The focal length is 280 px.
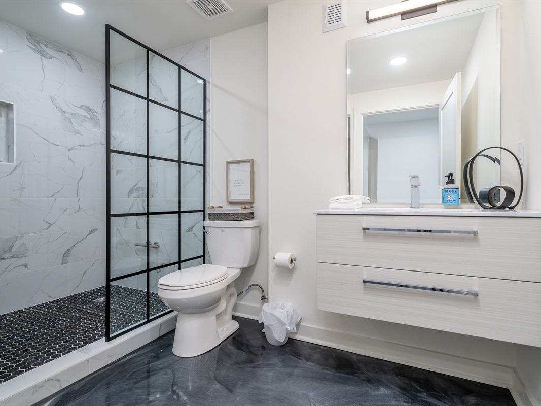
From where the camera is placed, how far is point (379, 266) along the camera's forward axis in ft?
4.57

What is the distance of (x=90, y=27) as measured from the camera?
2.32 meters

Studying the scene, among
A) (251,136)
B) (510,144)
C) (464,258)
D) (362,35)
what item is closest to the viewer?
(464,258)

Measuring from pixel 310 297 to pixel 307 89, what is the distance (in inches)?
57.1

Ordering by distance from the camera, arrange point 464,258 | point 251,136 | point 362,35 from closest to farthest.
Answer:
point 464,258 → point 362,35 → point 251,136

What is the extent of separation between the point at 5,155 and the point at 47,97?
634mm

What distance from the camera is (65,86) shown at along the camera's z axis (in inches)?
104

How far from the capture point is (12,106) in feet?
7.52

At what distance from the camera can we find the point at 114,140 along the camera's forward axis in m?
1.75

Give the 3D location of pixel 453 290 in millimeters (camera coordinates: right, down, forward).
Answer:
(817, 390, 1228)

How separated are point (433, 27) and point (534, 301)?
59.2 inches

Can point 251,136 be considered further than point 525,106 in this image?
Yes

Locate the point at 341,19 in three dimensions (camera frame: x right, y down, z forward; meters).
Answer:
(0.46, -1.19, 1.79)

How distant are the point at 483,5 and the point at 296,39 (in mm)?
1075

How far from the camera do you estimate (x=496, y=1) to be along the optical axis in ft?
4.83

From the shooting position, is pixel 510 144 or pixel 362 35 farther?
pixel 362 35

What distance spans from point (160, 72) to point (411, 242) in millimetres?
2029

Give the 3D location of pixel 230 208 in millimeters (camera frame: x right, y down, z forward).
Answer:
(-307, 41, 2147)

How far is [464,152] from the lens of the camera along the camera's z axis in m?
1.54

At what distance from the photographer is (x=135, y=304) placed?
6.21 feet

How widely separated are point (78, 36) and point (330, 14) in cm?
219

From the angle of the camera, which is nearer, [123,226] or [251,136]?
[123,226]

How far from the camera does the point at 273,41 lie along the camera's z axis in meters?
2.04
